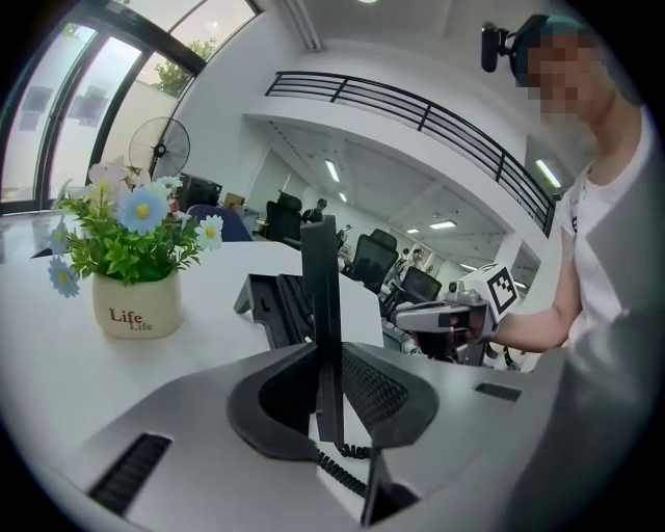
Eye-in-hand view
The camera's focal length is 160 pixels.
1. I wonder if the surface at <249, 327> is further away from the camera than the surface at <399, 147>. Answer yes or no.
no
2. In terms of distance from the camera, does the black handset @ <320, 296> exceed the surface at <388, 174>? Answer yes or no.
no
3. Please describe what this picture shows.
A gripper holds a black object with a coiled cord above a white desk with a pot of flowers, while a person in a white shirt stands to the right in an office.
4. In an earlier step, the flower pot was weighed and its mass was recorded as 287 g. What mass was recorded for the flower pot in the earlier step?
The recorded mass of the flower pot was 287 g.
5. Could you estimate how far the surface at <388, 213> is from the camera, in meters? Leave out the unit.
4.75
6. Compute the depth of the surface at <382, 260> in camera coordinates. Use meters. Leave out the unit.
1.72
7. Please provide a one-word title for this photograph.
Office
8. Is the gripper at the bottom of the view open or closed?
Closed on an object
